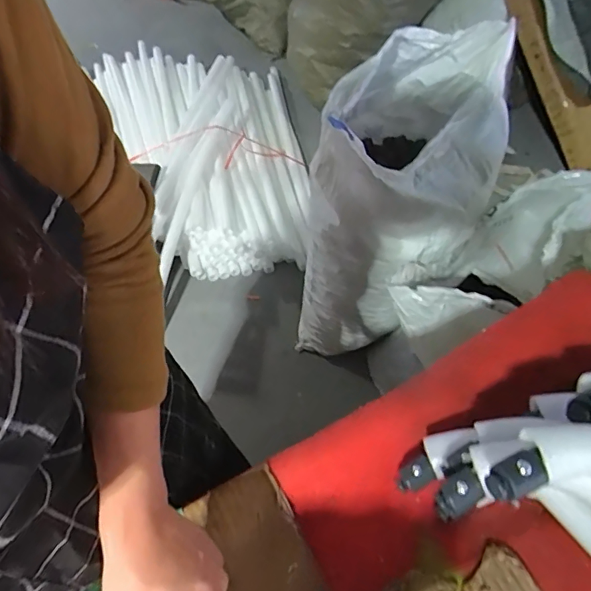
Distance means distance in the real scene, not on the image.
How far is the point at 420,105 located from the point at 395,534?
827mm

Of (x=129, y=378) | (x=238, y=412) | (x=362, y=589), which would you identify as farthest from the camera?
(x=238, y=412)

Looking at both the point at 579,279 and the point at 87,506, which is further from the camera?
the point at 579,279

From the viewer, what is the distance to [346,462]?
1.418 feet

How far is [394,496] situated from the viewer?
0.419 metres

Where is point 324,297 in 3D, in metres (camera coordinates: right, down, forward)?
(0.069, 0.004, 1.093)

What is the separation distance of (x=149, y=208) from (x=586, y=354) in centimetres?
46.9

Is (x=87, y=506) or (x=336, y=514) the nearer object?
(x=87, y=506)

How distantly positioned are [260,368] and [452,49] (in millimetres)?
894

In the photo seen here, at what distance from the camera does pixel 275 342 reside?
1344 millimetres

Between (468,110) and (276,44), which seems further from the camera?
(276,44)

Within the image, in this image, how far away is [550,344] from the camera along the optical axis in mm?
496

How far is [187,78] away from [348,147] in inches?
50.57

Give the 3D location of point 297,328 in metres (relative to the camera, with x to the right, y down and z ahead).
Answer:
(0.007, 0.095, 1.328)

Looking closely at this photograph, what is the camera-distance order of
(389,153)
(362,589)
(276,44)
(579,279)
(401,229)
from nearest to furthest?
(362,589), (579,279), (401,229), (389,153), (276,44)

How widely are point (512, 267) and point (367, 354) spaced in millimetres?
423

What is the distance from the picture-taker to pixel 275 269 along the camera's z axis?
142.2 cm

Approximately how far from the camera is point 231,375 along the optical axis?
4.288 feet

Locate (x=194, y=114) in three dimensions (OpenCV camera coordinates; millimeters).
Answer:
(-358, -644, 1644)

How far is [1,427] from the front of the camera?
0.495 feet

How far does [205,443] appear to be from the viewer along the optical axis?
1.745ft

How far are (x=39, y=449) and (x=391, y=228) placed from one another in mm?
715

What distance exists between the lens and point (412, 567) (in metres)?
0.389
